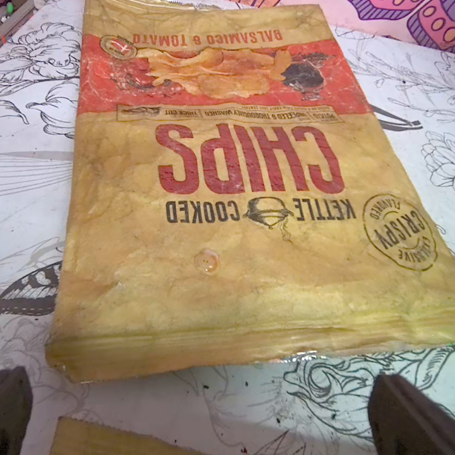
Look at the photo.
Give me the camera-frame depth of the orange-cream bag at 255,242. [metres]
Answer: 0.182 m
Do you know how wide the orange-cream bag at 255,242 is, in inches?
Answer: 8.0 in
